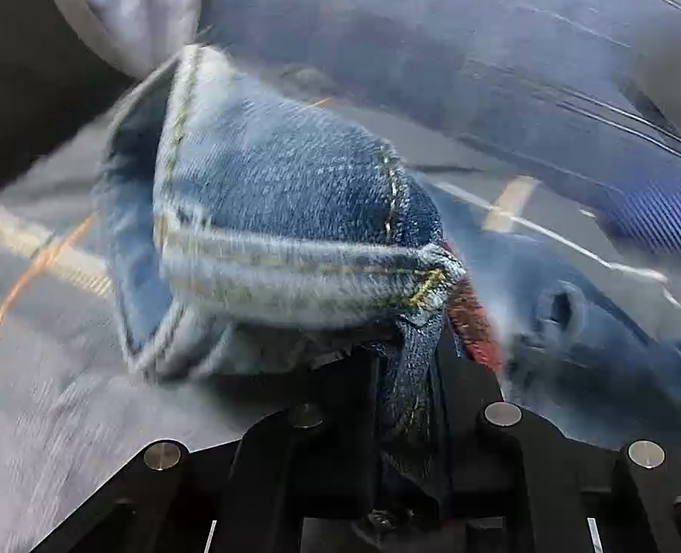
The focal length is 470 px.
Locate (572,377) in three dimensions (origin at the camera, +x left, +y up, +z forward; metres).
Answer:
(-0.111, -0.053, 0.207)

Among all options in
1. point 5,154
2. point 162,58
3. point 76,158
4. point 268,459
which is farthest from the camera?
point 162,58

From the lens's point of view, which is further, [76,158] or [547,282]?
[76,158]

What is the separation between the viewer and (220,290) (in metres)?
0.09

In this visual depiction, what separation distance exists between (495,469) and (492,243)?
188 mm

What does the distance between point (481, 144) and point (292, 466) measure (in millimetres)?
443

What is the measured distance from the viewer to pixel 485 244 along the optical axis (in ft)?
0.80

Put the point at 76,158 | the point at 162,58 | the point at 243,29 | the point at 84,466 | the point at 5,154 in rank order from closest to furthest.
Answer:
the point at 84,466
the point at 5,154
the point at 76,158
the point at 162,58
the point at 243,29

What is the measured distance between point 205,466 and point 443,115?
43.6 centimetres

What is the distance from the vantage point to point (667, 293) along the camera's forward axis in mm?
329

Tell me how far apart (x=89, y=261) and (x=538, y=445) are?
25.5cm

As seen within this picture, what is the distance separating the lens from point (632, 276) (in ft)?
1.09

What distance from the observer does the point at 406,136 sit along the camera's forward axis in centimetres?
42.7

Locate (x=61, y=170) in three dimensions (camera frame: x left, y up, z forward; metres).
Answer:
(0.205, 0.068, 0.290)

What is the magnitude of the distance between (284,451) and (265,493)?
0.033ft

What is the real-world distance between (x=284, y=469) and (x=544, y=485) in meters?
0.04

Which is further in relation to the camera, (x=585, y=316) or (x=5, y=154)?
(x=5, y=154)

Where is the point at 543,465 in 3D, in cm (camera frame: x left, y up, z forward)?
(-3.1, -3.2, 6.6)

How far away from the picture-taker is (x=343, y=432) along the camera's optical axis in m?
0.08

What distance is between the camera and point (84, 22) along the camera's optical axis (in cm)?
30.5

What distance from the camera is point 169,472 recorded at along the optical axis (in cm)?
7.1

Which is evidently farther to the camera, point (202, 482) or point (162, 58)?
point (162, 58)

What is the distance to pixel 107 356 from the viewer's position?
0.21 m
